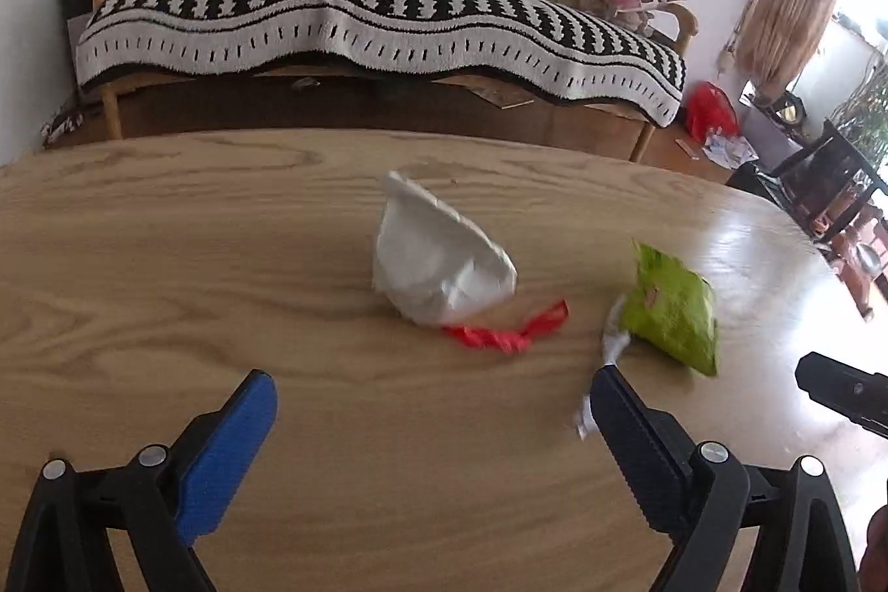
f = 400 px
Operator: Which side should I shove the lime green snack bag at <675, 310> from, left or right, so it slides out of the frame across the closer side edge?
Robot: left
Operator: Is a small rightward camera yaw a good way to centre the lime green snack bag at <675, 310>?
Robot: yes
